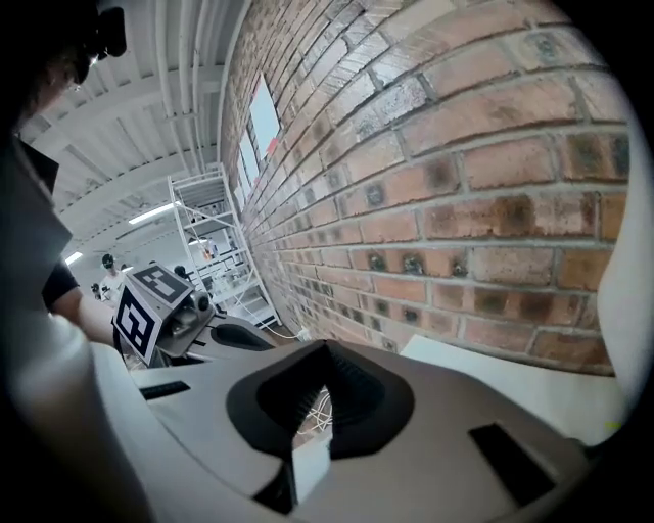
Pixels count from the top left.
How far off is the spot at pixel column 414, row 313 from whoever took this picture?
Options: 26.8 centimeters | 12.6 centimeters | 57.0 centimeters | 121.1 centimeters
26.8 centimeters

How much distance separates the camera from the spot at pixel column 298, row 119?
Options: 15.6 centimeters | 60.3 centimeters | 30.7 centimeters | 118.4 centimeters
30.7 centimeters

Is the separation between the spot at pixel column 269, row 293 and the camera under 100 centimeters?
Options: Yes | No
No

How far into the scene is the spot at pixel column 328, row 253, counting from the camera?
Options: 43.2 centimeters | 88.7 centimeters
43.2 centimeters

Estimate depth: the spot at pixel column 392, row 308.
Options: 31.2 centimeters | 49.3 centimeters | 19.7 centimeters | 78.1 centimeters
31.2 centimeters

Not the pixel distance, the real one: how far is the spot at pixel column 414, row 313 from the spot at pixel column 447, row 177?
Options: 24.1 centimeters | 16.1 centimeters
24.1 centimeters

